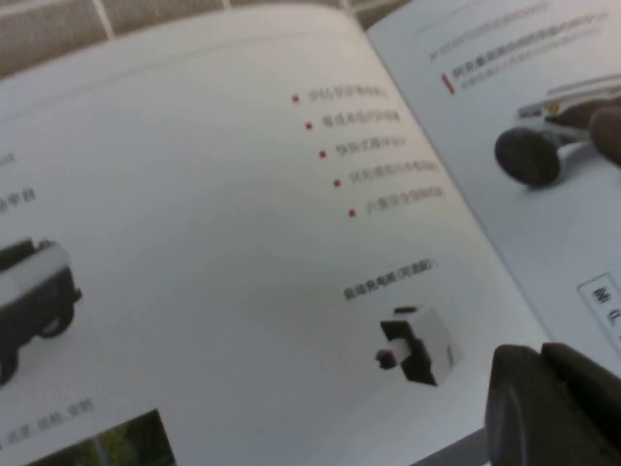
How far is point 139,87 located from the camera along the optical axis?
196 mm

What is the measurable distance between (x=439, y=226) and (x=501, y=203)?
33mm

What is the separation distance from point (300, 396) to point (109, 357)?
0.055m

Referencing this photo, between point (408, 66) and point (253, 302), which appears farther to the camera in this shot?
point (408, 66)

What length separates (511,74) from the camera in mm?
233

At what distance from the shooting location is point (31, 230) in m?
0.176

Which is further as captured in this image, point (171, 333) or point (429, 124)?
point (429, 124)

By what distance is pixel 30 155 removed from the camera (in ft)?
0.609

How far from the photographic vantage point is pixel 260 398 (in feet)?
0.535

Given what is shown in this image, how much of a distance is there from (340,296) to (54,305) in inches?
3.25

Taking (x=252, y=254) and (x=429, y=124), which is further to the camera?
(x=429, y=124)

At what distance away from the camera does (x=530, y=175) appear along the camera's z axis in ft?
0.717

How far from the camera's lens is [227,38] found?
20.9 cm

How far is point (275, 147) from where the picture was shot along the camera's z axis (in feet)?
0.636

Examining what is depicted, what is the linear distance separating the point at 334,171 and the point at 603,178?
0.329ft

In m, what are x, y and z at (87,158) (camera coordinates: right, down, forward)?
(-0.069, -0.026, 0.186)

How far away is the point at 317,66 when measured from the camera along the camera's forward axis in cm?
21.2

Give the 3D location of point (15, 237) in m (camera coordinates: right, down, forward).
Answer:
(-0.086, -0.001, 0.175)

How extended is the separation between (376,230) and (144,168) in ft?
0.251

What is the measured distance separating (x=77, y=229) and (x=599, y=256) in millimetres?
172

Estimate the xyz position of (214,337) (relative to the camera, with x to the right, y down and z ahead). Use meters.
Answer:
(-0.026, 0.028, 0.168)

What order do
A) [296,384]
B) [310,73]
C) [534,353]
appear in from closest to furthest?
[534,353], [296,384], [310,73]

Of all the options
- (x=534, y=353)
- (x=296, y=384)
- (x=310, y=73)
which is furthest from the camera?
(x=310, y=73)
